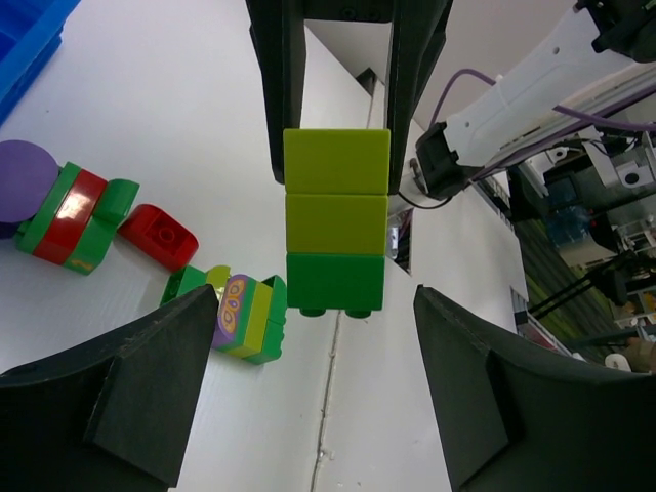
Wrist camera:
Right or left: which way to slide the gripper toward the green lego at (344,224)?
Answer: right
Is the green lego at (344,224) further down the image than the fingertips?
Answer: no
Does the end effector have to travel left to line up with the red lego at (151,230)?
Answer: yes
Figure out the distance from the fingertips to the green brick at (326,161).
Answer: 5.3 cm
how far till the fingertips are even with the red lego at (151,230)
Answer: 13.9 cm
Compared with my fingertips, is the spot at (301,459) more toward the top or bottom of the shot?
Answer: bottom
